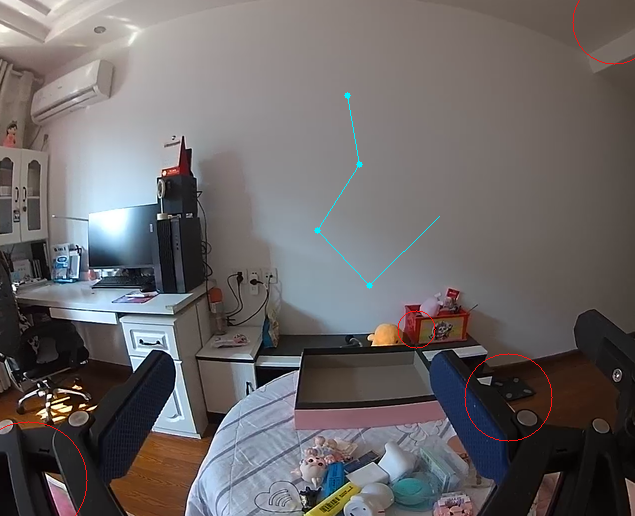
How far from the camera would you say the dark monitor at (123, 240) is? It's about 155 cm away.
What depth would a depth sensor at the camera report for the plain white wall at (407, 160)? Roughly 166 cm from the viewpoint.
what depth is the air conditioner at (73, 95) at Close to 144 cm.
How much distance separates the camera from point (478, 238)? 170 cm from the camera.
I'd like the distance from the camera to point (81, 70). Depth: 140 cm.
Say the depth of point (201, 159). Depth: 166 cm.
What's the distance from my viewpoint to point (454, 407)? 9 cm or so.
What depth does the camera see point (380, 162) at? About 166 cm from the camera.
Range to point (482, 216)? The camera is 168 cm from point (482, 216).
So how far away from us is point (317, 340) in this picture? 166 cm.
